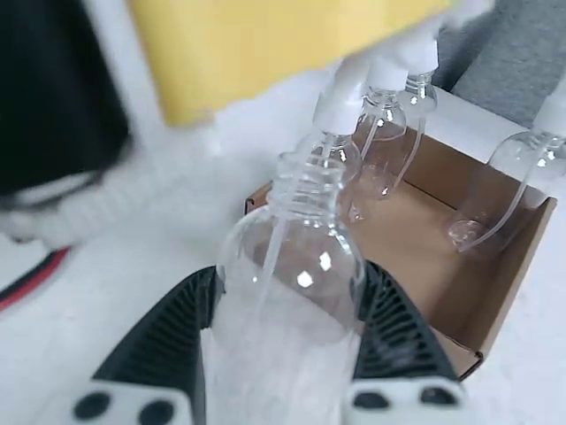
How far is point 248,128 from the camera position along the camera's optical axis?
1.304 feet

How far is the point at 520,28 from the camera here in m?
0.409

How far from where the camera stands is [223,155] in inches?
14.33

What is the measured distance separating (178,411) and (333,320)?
7.0 cm

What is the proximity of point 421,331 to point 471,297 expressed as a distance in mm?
233

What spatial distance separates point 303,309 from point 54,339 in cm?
17.8

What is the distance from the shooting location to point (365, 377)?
3.31 inches

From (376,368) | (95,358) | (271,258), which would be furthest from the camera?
(95,358)

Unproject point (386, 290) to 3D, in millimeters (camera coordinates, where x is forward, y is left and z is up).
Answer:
(116, -28, -23)

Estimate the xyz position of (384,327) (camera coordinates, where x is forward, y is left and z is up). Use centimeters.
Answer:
(9.9, -2.3, -2.8)

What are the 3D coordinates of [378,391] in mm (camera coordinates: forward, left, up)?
(78, -17, -35)

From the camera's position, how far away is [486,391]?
0.254 metres

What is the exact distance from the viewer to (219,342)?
5.22 inches

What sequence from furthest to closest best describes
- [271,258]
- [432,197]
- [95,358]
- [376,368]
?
[432,197], [95,358], [271,258], [376,368]

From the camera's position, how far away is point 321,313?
0.433 feet

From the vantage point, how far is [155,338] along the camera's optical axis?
0.307 feet

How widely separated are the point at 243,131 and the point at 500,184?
0.232 m

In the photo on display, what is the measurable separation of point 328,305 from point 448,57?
462mm

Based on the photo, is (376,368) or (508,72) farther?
(508,72)

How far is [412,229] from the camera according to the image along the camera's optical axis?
1.111 feet

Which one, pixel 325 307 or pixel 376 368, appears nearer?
pixel 376 368

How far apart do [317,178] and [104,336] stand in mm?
186

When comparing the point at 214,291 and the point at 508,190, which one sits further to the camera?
the point at 508,190
